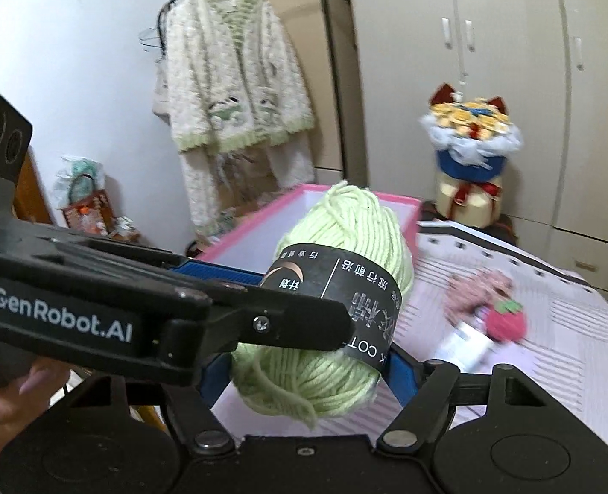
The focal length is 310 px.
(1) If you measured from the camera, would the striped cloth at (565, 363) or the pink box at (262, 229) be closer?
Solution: the striped cloth
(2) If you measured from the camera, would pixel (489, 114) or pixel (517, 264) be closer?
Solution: pixel (517, 264)
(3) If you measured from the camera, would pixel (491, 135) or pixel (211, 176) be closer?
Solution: pixel (491, 135)
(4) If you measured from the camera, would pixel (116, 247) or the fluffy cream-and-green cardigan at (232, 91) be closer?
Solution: pixel (116, 247)
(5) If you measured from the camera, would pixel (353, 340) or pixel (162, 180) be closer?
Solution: pixel (353, 340)
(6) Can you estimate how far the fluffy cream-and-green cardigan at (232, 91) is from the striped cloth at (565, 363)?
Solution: approx. 113.0 centimeters
